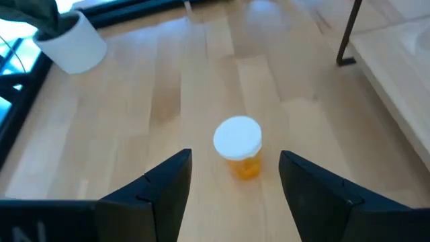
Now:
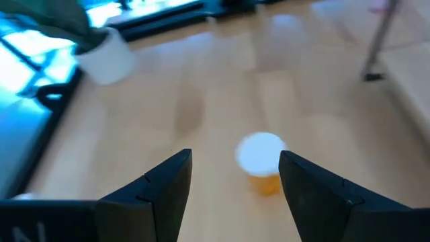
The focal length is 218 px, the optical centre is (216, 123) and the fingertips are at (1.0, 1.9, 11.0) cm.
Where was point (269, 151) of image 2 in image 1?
[246, 135]
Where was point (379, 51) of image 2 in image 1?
[351, 35]
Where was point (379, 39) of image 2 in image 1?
[351, 24]
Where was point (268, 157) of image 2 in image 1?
[245, 141]
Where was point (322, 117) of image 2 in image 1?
[298, 102]
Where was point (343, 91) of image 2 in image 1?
[318, 75]
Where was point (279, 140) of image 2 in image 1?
[256, 123]
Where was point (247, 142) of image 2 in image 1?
[223, 127]
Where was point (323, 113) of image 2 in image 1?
[300, 97]
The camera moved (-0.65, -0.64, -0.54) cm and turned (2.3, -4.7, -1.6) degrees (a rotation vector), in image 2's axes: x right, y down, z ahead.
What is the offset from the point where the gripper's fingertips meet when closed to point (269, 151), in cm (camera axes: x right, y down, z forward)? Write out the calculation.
Match in image 1: (246, 135)
Lens distortion: small
Without the rotation = (246, 135) rotated by (-2.3, 4.7, 1.6) degrees = (264, 145)
Shift in y = 145 − 151 = -6 px, too small to triangulate
Estimated depth ≈ 19.6 cm
Right of the camera = (x − centre x) × depth ÷ focal length = (269 − 216) × 19.6 ÷ 218 = 4.8 cm
Down from the camera = (y − centre y) × depth ÷ focal length = (151 − 123) × 19.6 ÷ 218 = 2.5 cm
From the fingertips = (right, down, depth) − fingertips = (4.8, 2.5, 19.6) − (1.0, 1.9, 11.0) = (3.8, 0.6, 8.6) cm
Between the fingers? no
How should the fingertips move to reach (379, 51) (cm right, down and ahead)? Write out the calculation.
Match in image 1: (351, 35)
Lens distortion: small
Without the rotation = (351, 35) rotated by (-2.3, 4.7, 1.6) degrees = (377, 45)
Shift in y = 45 − 51 = -6 px, too small to triangulate
Estimated depth ≈ 26.0 cm
Right of the camera ≈ 19.7 cm
Down from the camera ≈ -8.7 cm
From the fingertips = (right, down, depth) − fingertips = (19.7, -8.7, 26.0) − (1.0, 1.9, 11.0) = (18.7, -10.6, 15.0) cm
Between the fingers? no
